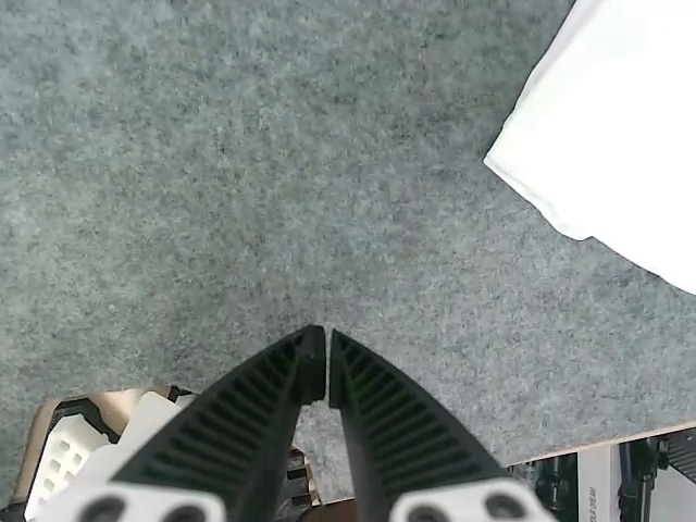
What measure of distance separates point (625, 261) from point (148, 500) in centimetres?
26.1

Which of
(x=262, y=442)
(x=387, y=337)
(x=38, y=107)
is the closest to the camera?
(x=262, y=442)

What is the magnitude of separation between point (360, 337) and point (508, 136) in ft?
0.395

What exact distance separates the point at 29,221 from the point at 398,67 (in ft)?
0.580

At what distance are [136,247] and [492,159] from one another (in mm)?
168

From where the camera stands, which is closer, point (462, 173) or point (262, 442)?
point (262, 442)

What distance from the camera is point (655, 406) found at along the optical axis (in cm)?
29.0

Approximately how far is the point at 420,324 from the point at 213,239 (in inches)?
4.37

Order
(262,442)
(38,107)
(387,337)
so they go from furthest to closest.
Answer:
(387,337), (38,107), (262,442)

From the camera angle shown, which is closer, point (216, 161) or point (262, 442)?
point (262, 442)

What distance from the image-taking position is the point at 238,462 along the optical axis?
3.39 inches

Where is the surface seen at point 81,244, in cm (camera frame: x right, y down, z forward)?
(-12.3, -0.8, 21.9)

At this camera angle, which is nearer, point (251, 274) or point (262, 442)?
point (262, 442)

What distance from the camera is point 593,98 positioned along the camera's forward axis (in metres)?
0.224

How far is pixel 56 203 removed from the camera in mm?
215

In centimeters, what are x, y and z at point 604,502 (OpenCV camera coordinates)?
(44.5, 43.8, 89.0)

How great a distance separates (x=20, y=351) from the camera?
229mm

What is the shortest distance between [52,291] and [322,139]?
0.141m

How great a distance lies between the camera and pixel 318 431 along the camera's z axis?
10.26 inches

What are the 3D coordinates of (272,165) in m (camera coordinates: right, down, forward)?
(-0.039, -0.044, 0.224)

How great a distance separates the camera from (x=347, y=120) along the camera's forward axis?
22.4cm

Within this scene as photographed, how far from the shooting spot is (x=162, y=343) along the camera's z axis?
229 millimetres

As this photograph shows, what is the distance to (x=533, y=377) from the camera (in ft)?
0.889
